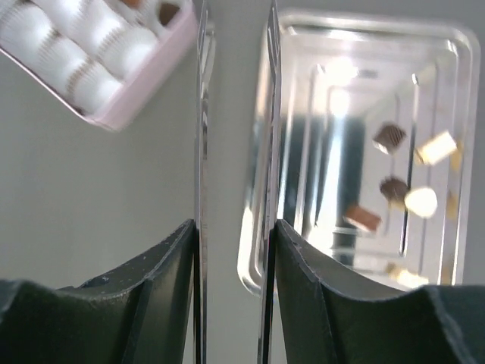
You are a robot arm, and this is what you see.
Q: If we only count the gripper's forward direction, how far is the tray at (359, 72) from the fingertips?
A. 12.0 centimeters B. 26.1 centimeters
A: B
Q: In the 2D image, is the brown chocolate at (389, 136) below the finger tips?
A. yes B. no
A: B
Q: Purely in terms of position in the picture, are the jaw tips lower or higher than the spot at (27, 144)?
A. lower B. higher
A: A
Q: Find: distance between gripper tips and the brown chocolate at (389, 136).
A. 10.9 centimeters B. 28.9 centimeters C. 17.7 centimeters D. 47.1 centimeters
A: B
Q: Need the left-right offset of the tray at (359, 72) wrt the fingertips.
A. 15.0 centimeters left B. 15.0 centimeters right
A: B
